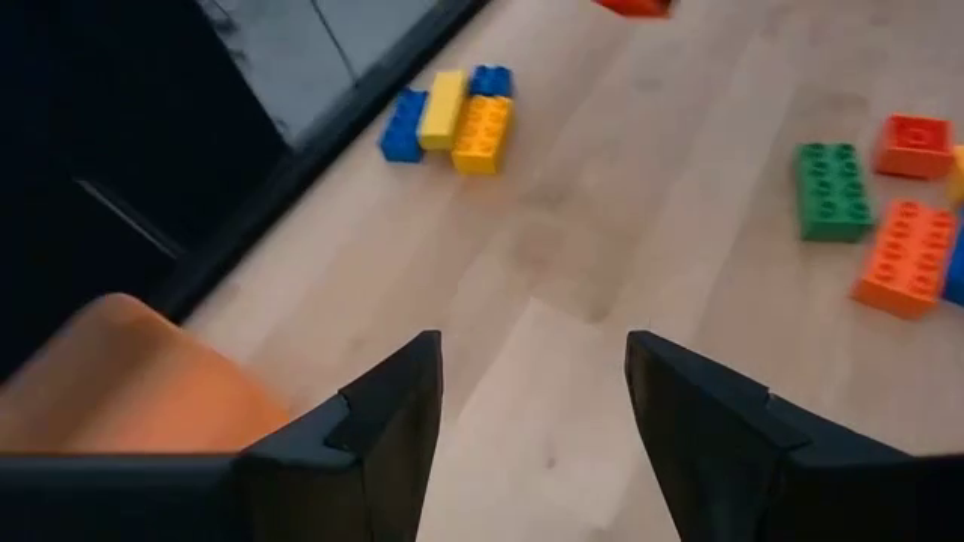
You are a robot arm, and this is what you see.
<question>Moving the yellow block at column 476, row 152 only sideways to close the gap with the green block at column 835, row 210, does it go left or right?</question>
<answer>right</answer>
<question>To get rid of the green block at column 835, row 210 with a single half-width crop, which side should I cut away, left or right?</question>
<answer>right</answer>
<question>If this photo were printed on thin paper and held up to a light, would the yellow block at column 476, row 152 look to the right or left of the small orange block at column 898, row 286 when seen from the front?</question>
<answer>left</answer>
